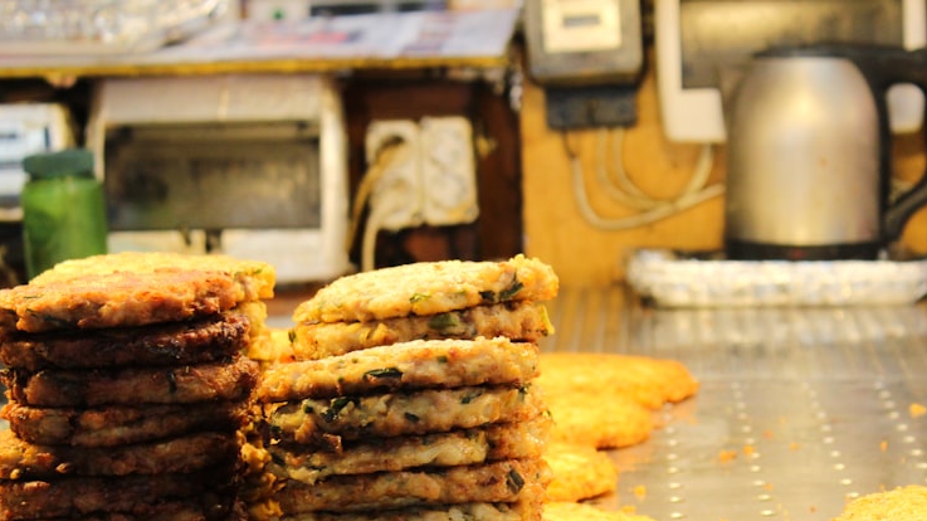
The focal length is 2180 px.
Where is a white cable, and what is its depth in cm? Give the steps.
Pixel: (638, 217)
Opposite edges: (574, 200), (721, 194)
Apparent size = sqrt((721 - 574)^2 + (200 - 194)^2) = 147 px
Physical size: about 15.6 cm
Distance from the camera = focal length * physical size / apparent size = 2180 * 15.6 / 147 = 231.3 cm
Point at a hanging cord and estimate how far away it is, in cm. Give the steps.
Pixel: (635, 194)
Opposite edges: (572, 189), (722, 193)
Apparent size = sqrt((722 - 572)^2 + (193 - 189)^2) = 150 px
Physical size: about 15.9 cm
Distance from the camera = focal length * physical size / apparent size = 2180 * 15.9 / 150 = 231.1 cm
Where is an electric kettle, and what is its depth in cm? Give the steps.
Pixel: (828, 150)
Opposite edges: (727, 256), (921, 52)
Apparent size = sqrt((921 - 727)^2 + (256 - 52)^2) = 282 px
Physical size: about 27.5 cm
Distance from the camera = focal length * physical size / apparent size = 2180 * 27.5 / 282 = 212.6 cm
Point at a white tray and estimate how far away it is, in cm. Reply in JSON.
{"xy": [777, 282], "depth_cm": 210.9}
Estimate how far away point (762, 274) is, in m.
2.11
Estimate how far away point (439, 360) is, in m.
1.31
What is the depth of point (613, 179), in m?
2.31
